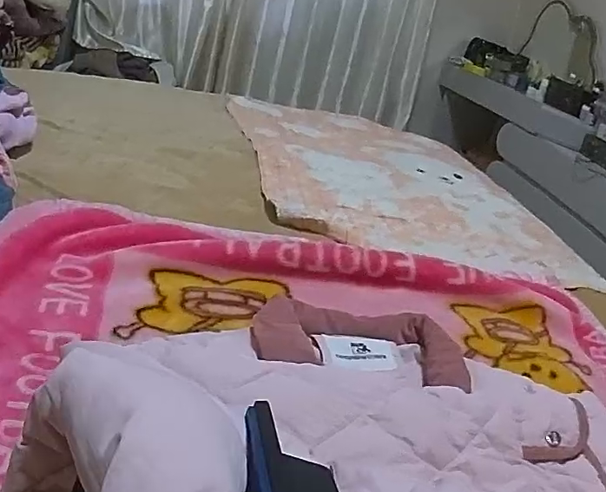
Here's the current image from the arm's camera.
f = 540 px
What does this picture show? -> A bedroom with a pale pink quilted jacket lying on a pink fleece blanket, a peach and white blanket on a tan surface behind it, and a cluttered grey shelf by the wall.
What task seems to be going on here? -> It looks like a jacket laid out flat is being handled, perhaps to fold it.
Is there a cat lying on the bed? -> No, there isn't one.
How far would I have to move to get from the pale pink quilted jacket at pixel (428, 436) to the bright pink fleece blanket at pixel (29, 350) in a straight line? Reply in plain English. -> About 35.7 centimetres apart.
Is the spot at pixel (238, 22) at a shallower depth than the spot at pixel (136, 415)? (yes/no) -> No
Report the depth value at the pale pink quilted jacket at pixel (428, 436). Reply in plain English. -> I'd say 37.0 centimetres.
Distance of the bright pink fleece blanket at pixel (29, 350) from the lens? Reply in plain English. -> 44.0 centimetres, roughly.
